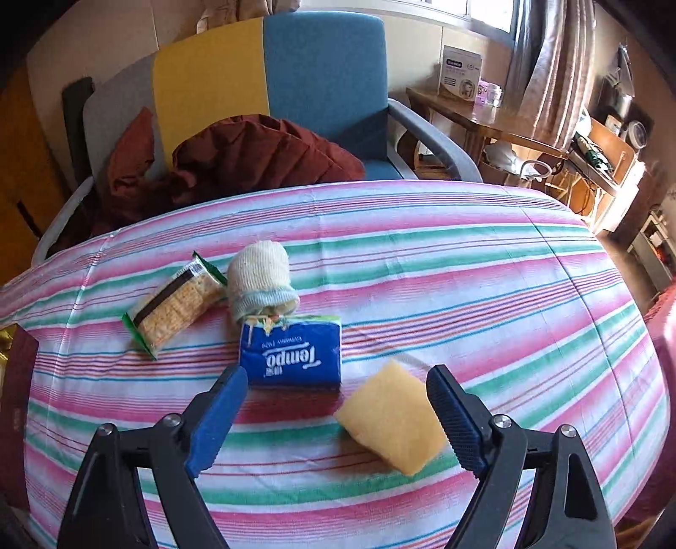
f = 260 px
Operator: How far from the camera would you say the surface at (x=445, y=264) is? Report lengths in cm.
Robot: Close to 25.6 cm.
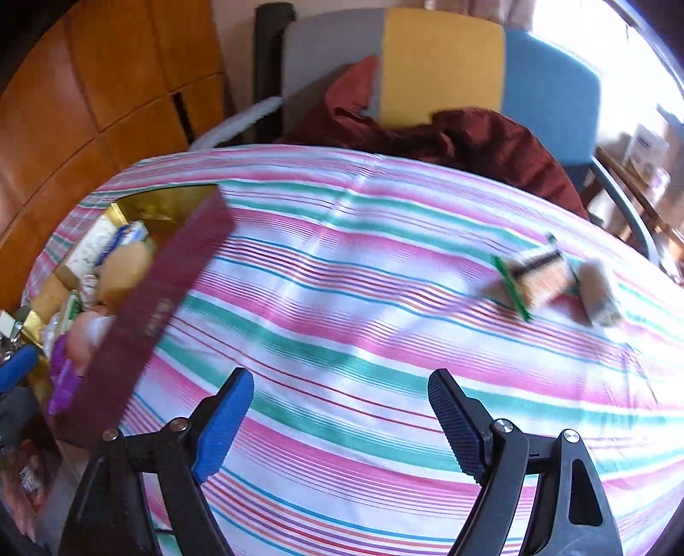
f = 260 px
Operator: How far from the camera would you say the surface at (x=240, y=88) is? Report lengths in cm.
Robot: Close to 97.5 cm.
